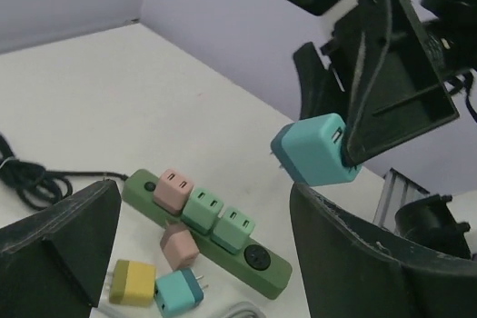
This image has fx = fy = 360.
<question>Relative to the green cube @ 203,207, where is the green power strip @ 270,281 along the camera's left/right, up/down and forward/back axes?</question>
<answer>3.2 in right / 3.6 in down / 0.3 in forward</answer>
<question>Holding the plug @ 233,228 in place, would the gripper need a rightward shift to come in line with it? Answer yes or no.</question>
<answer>Yes</answer>
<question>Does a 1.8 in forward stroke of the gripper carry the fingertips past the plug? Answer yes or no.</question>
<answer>No</answer>
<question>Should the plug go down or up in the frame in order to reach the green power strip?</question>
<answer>Down</answer>
